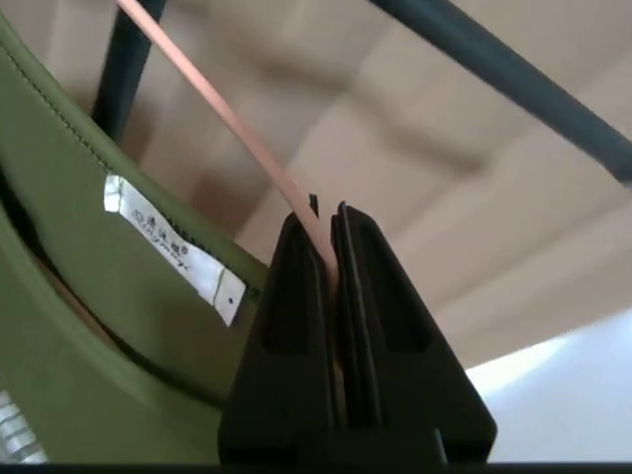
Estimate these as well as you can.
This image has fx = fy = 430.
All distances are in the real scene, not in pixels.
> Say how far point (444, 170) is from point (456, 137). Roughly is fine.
Point (456, 137) lies at a distance from point (444, 170) of about 2 inches.
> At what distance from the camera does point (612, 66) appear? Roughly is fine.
Along the camera's viewing axis, point (612, 66) is 16 inches out.
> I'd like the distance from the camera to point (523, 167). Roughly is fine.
From the lens, point (523, 167) is about 21 inches away.
